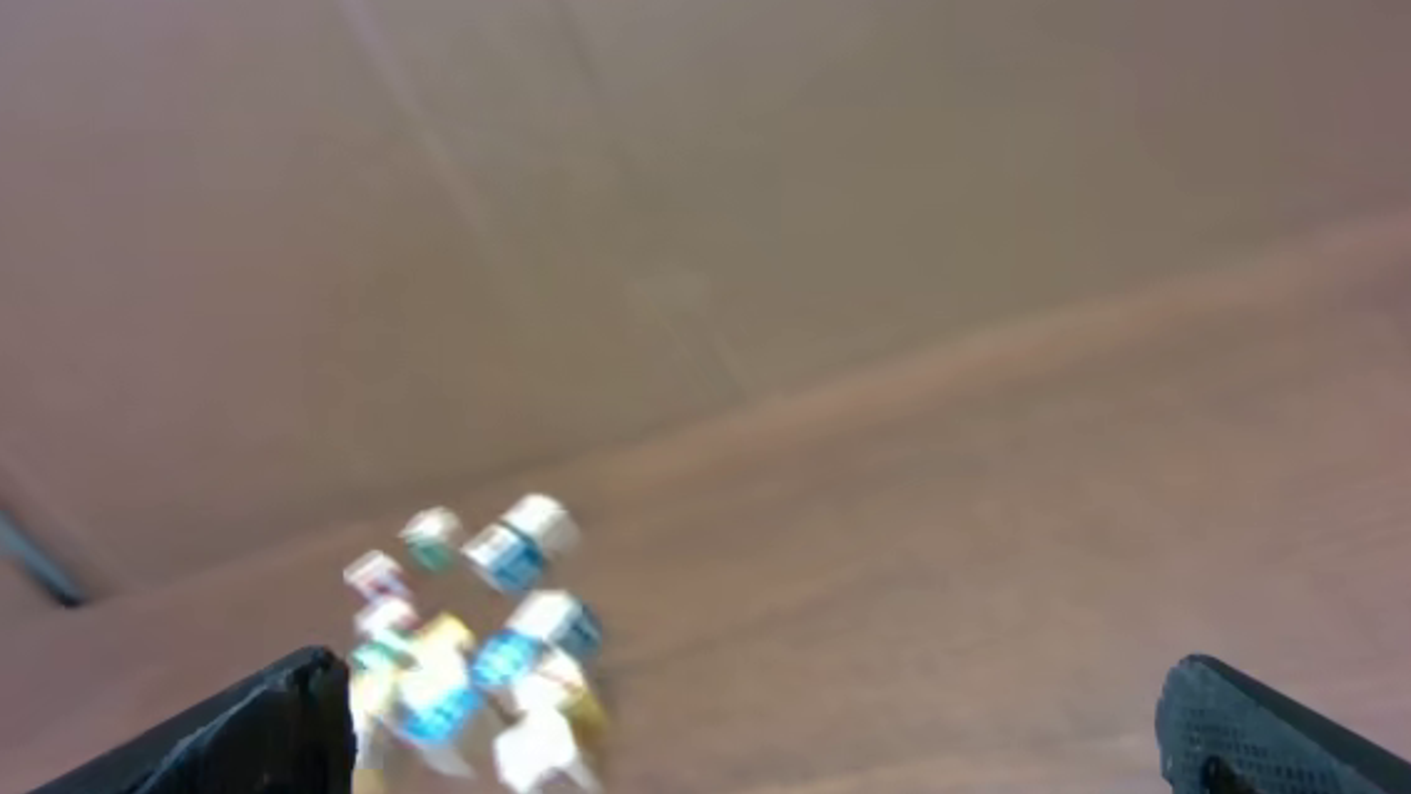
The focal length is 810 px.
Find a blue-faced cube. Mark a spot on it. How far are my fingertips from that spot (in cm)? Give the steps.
Where the fingertips would meet: pixel (772, 693), depth ≈ 9.5 cm
Blue-faced cube: pixel (558, 621), depth ≈ 44.6 cm
Ahead = object depth - fingertip depth = 44.6 - 9.5 = 35.1 cm
Right of the fingertips ≈ -11.9 cm
Down from the fingertips ≈ 8.9 cm
Total distance = sqrt(ahead^2 + right^2 + down^2) = sqrt(35.1^2 + (-11.9)^2 + 8.9^2) = 38.1 cm
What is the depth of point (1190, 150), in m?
0.548
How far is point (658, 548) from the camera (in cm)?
53.0
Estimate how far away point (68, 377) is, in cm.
76.4
